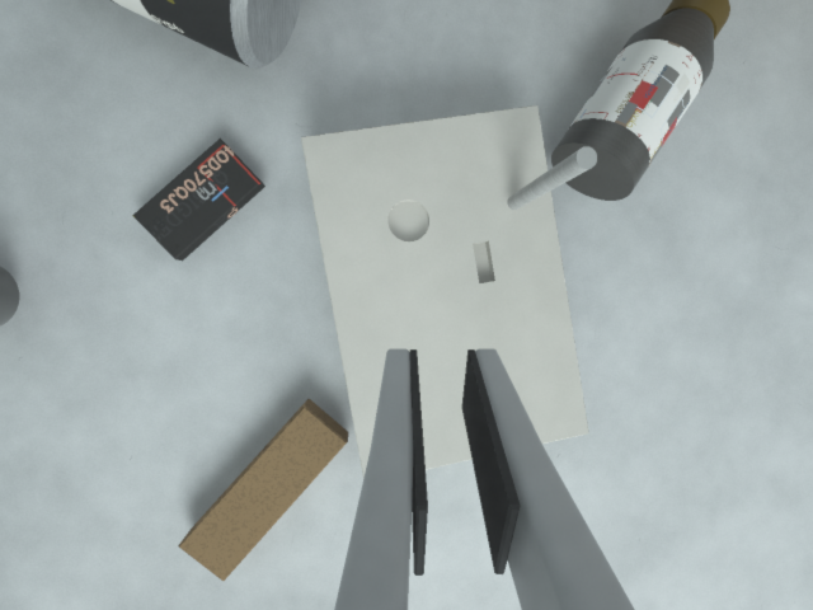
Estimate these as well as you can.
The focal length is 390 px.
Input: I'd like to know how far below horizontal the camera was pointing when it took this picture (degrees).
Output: about 84°
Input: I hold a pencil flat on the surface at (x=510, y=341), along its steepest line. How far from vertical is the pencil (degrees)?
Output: about 90°
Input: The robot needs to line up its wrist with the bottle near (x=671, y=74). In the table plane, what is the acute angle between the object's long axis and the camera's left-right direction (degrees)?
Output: about 56°
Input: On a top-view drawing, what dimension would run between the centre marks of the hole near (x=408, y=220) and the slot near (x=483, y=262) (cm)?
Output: about 4 centimetres
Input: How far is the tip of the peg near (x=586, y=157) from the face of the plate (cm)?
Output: about 6 centimetres
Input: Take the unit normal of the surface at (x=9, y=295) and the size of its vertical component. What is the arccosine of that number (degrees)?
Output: about 76°
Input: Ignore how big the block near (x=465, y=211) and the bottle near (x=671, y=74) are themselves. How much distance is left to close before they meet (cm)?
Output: about 1 centimetre
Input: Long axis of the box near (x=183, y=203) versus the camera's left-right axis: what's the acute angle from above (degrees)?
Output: about 43°
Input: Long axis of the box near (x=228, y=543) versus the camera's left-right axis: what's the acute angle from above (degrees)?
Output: about 48°
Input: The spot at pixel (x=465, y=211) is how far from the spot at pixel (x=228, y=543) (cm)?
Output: about 21 centimetres
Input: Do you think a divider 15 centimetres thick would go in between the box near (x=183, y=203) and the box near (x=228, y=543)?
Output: no
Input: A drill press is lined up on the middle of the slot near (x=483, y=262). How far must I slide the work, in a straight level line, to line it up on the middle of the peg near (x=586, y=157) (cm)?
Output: about 3 centimetres
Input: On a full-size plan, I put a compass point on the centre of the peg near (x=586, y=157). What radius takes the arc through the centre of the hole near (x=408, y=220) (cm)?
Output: about 5 centimetres
